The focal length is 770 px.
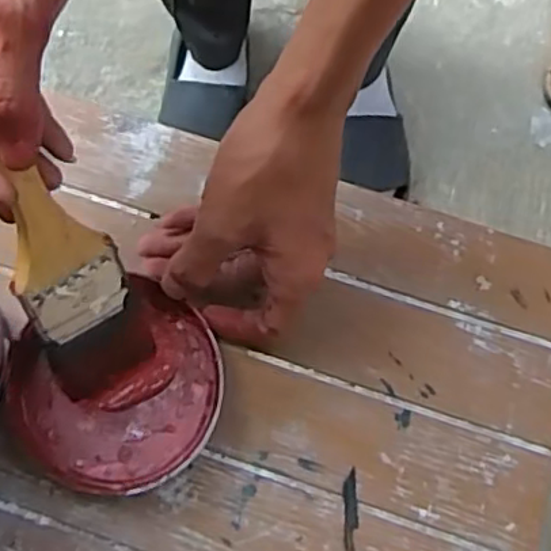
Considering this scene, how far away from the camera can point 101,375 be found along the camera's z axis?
377 millimetres

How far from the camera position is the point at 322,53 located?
0.32 metres

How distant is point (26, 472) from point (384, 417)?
0.616ft

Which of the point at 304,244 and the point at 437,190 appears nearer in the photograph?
the point at 304,244

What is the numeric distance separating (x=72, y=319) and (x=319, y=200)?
0.13 meters

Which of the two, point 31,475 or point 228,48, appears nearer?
point 31,475

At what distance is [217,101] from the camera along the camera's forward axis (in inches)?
33.82

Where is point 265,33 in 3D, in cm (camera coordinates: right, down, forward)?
(-1.4, -31.8, 98.3)

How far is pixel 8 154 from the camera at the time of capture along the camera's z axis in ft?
0.96

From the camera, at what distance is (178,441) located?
0.40 metres

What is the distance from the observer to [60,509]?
0.39 m

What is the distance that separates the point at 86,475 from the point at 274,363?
11.4 cm

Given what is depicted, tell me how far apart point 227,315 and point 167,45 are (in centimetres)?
63.6

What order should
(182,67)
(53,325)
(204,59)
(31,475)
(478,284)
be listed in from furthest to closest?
(182,67), (204,59), (478,284), (31,475), (53,325)

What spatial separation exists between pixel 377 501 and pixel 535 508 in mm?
81

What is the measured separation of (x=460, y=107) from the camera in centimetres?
99.0

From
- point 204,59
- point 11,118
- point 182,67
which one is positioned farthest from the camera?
point 182,67

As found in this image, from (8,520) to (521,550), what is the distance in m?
0.26

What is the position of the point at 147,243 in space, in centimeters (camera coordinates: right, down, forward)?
(-7.0, -1.8, 41.2)

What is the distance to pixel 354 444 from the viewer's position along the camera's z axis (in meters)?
0.41

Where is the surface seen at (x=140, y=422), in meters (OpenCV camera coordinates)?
(-0.071, 0.076, 0.405)

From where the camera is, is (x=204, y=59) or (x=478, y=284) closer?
(x=478, y=284)

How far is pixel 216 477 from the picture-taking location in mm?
403
